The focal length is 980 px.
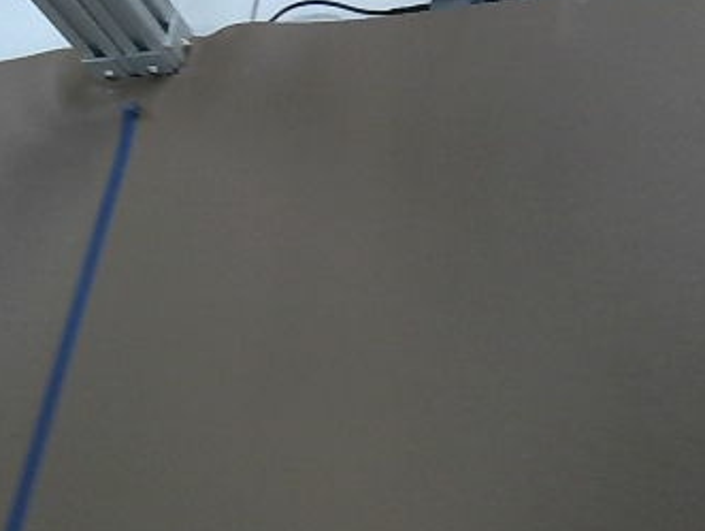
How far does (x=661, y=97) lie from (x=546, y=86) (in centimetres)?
5.8

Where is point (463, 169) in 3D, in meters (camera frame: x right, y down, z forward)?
(0.058, -0.051, 0.525)

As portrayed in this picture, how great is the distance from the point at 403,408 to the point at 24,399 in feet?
0.729

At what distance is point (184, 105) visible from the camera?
0.607m

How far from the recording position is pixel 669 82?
50.8cm

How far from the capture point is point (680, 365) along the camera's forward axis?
450mm

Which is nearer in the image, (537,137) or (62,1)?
(537,137)

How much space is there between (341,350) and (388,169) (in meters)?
0.106

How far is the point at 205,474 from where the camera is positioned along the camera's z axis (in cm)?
49.7

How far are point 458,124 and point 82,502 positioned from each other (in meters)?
0.284

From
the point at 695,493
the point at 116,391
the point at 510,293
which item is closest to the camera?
the point at 695,493

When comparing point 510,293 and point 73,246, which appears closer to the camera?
point 510,293

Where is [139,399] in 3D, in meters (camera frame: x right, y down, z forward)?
(-0.115, 0.072, 0.527)

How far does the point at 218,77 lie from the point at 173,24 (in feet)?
0.141

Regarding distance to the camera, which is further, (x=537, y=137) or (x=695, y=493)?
(x=537, y=137)

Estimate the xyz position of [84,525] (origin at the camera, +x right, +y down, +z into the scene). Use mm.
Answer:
(-139, 134, 505)

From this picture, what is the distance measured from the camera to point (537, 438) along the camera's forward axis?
45.5 centimetres

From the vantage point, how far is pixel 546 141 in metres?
0.516

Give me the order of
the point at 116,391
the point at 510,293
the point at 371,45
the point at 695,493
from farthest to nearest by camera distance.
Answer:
the point at 371,45
the point at 116,391
the point at 510,293
the point at 695,493

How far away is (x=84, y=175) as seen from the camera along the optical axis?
60.8 centimetres

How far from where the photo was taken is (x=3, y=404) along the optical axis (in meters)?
0.553

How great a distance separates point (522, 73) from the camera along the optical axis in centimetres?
53.8

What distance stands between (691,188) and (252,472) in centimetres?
25.2
